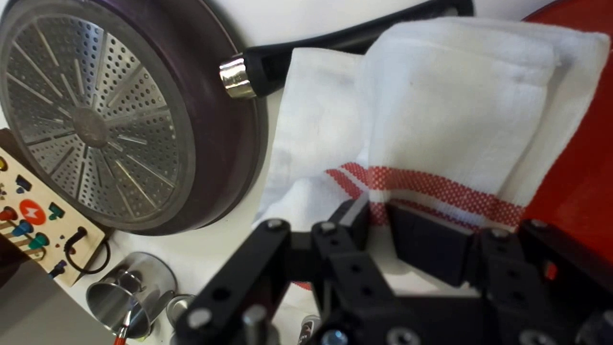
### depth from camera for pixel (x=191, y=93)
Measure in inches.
Around 11.8in

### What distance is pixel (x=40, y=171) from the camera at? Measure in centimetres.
Around 39.0cm

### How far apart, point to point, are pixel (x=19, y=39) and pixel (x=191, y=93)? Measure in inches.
Around 6.8in

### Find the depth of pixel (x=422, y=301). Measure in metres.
Around 0.095m

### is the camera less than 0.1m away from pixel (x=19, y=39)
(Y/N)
N

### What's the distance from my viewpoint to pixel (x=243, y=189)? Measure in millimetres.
Around 384mm

